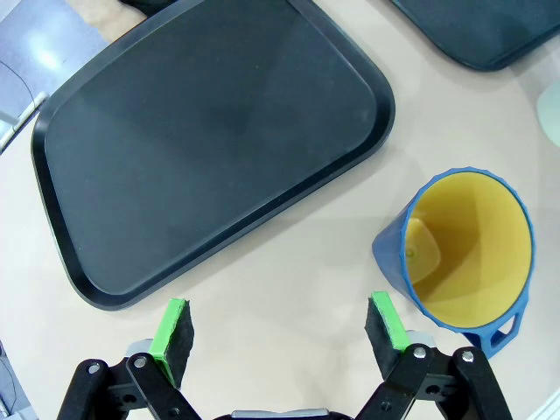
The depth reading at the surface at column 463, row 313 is 14.8 centimetres.
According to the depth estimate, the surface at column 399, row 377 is 8.1 centimetres from the camera.
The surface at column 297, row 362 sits 24.3 centimetres from the camera.
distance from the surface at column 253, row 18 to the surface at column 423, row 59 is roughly 17.8 centimetres
